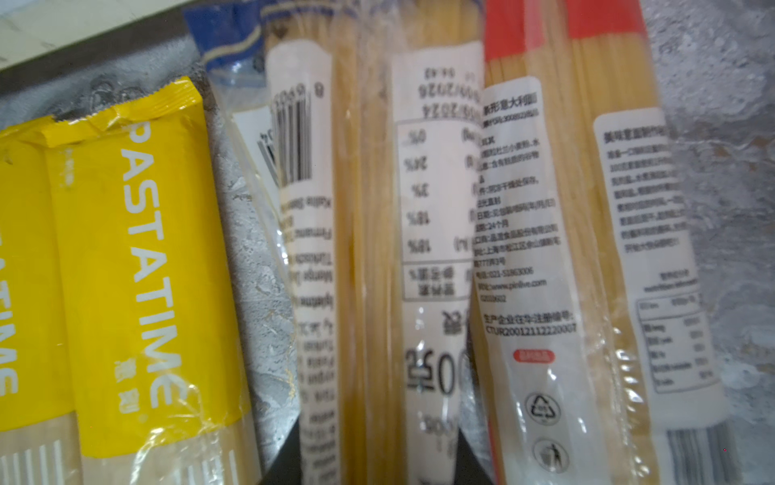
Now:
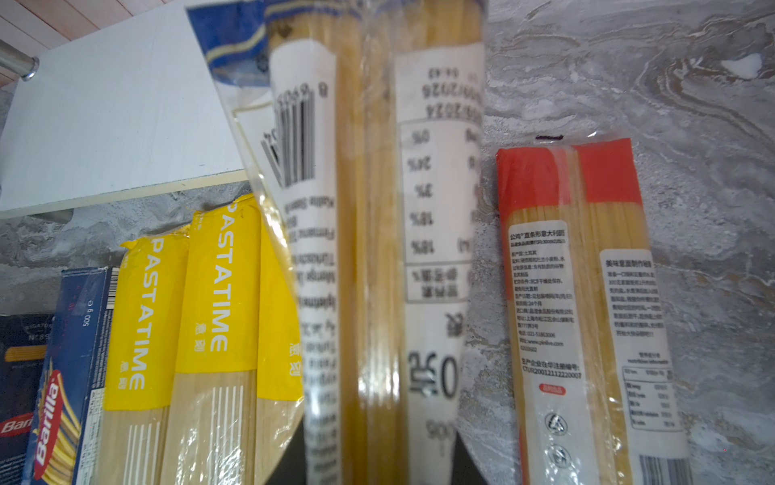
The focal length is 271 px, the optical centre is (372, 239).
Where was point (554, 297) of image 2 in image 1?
[527, 209]
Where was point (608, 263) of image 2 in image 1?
[607, 137]
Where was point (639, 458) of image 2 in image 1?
[666, 436]
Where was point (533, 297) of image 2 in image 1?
[494, 215]
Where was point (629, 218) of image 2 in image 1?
[632, 58]
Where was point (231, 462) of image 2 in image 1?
out of view
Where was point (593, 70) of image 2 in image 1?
out of view
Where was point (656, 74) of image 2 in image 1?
out of view
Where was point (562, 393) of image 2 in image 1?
[548, 359]
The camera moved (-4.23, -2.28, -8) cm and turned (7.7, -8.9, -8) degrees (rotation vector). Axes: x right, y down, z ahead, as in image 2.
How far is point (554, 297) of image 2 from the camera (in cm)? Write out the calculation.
In image 1: (527, 209)
Lens distortion: small
Corrected for the turn = (527, 209) rotated by (-7.7, 8.9, 8) degrees = (589, 272)
Disparity in x = 589 - 554 = 35 px
Pixels from centre = 589 - 372 = 217 px
Depth = (focal length · move right - pixels from centre · move ahead) / disparity = (271 · (-4.23) - 217 · (-8)) / 35 = (-1146.33 - (-1736)) / 35 = 589.67 / 35 = 16.8 cm
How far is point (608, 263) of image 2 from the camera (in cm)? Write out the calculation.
In image 1: (607, 137)
Lens distortion: small
Corrected for the turn = (607, 137) rotated by (-7.7, 8.9, 8) degrees = (694, 204)
Disparity in x = 694 - 608 = 86 px
Pixels from centre = 694 - 372 = 322 px
Depth = (focal length · move right - pixels from centre · move ahead) / disparity = (271 · (-4.23) - 322 · (-8)) / 86 = (-1146.33 - (-2576)) / 86 = 1429.67 / 86 = 16.6 cm
